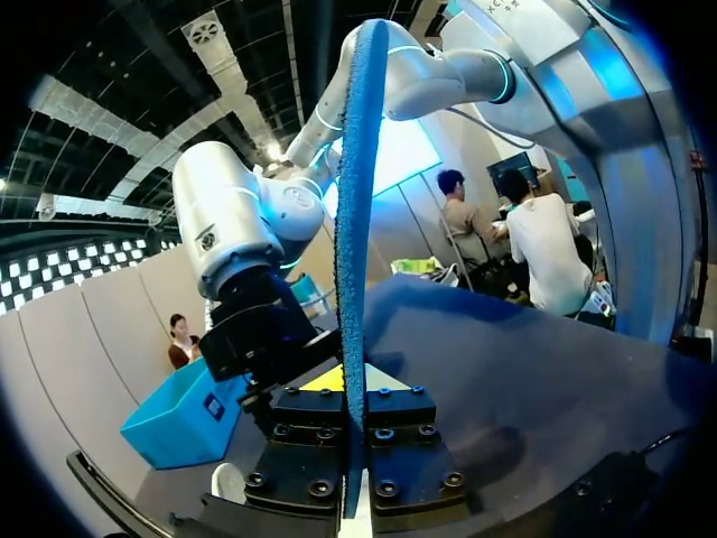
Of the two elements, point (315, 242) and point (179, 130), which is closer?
point (315, 242)

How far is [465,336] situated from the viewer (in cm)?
38.1

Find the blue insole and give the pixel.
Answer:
[355,223]

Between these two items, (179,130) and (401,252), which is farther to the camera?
(179,130)

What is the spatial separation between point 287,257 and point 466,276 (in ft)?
6.150

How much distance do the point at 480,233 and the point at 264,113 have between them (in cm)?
498.6

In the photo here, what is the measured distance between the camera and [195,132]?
317.0 cm

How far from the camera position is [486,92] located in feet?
0.951

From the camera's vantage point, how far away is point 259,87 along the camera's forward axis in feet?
10.556

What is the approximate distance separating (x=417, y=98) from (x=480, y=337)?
0.391 meters

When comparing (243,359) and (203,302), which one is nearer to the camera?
(243,359)

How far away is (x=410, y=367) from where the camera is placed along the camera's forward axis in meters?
0.387

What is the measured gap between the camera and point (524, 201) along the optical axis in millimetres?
1098

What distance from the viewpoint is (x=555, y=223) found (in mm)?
880

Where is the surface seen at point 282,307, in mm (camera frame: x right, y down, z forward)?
(-54, 24, 169)

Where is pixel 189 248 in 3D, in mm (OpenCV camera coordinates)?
(-156, -25, 181)

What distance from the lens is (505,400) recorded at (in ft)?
0.698

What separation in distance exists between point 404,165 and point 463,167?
93.9 centimetres
